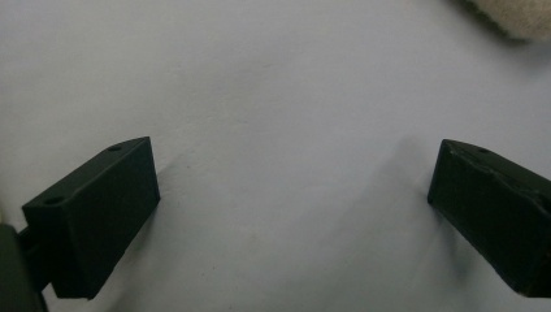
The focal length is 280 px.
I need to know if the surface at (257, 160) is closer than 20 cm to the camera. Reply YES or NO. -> YES
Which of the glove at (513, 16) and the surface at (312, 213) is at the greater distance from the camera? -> The glove at (513, 16) is further.
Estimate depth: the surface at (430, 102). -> About 11.6 cm.
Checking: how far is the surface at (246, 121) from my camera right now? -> It's roughly 10.9 cm from the lens.
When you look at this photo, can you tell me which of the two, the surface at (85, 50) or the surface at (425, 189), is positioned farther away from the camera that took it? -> The surface at (85, 50).
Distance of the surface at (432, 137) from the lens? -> Roughly 10.9 cm.
